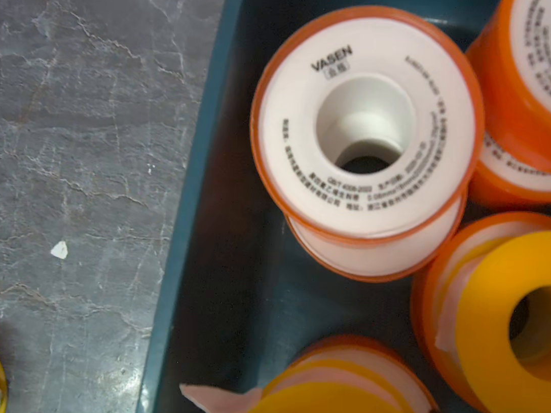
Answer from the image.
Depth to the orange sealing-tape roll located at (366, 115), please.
roughly 12.0 cm
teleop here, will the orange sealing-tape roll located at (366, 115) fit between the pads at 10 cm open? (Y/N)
Y
